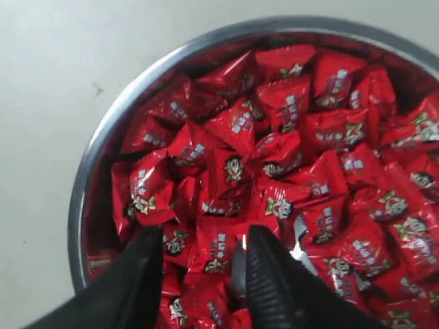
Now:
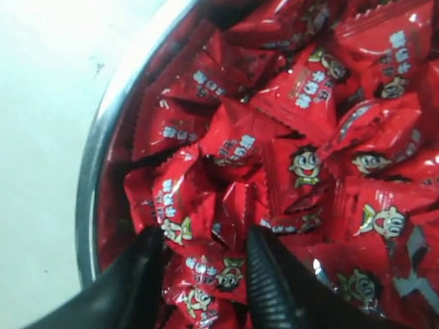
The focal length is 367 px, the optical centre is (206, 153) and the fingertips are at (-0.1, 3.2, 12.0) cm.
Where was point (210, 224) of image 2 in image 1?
[168, 203]
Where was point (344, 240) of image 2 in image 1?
[255, 220]
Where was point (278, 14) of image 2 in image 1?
[225, 76]
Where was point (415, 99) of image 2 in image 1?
[297, 134]
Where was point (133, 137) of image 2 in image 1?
[123, 138]
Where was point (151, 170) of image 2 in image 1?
[129, 164]
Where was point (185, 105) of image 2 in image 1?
[161, 122]
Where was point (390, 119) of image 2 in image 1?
[284, 144]
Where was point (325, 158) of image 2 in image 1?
[246, 164]
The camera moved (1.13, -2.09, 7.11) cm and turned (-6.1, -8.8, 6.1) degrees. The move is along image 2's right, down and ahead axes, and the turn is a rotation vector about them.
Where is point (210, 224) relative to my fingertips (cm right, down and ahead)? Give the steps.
Match in image 1: (168, 203)
Lens distortion: small
With the camera's turn undone = (168, 203) rotated by (6.1, 8.8, -6.1) degrees = (228, 164)
Shift in y = 164 - 224 = -60 px
Pixels from centre = 164 - 153 = 11 px
Depth = (focal length * move down - pixels from centre * move ahead) / shift = (367 * (-2.09) - 11 * 7.11) / (-60) = (-767.03 - 78.21) / (-60) = -845.24 / (-60) = 14.1 cm
Right of the camera = (x - centre x) * depth / focal length = (210 - 206) * 14.1 / 367 = 0.2 cm
Down from the camera = (y - centre y) * depth / focal length = (224 - 153) * 14.1 / 367 = 2.7 cm
Offset = (right, down, depth) - fingertips = (0.2, 2.7, 14.1) - (-0.1, 3.2, 12.0) = (0.3, -0.5, 2.1) cm
Is that point where the fingertips would close? no
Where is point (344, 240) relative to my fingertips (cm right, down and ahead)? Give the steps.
Match in image 1: (255, 220)
Lens distortion: small
With the camera's turn undone = (255, 220) rotated by (6.1, 8.8, -6.1) degrees = (318, 173)
Shift in y = 173 - 240 = -67 px
Pixels from centre = 173 - 153 = 20 px
Depth = (focal length * move down - pixels from centre * move ahead) / shift = (367 * (-2.09) - 20 * 7.11) / (-67) = (-767.03 - 142.2) / (-67) = -909.23 / (-67) = 13.6 cm
Right of the camera = (x - centre x) * depth / focal length = (344 - 206) * 13.6 / 367 = 5.1 cm
Down from the camera = (y - centre y) * depth / focal length = (240 - 153) * 13.6 / 367 = 3.2 cm
Offset = (right, down, depth) - fingertips = (5.1, 3.2, 13.6) - (-0.1, 3.2, 12.0) = (5.2, 0.0, 1.6) cm
Is that point where the fingertips would close? no
